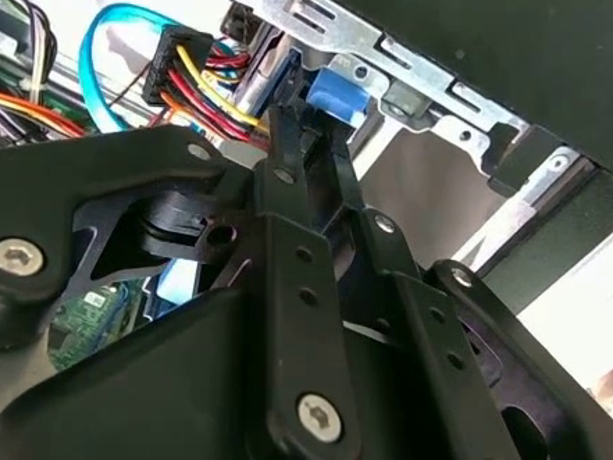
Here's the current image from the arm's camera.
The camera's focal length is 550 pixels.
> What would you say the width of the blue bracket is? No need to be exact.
11mm
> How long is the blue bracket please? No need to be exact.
17mm
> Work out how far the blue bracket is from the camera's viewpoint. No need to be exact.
150mm
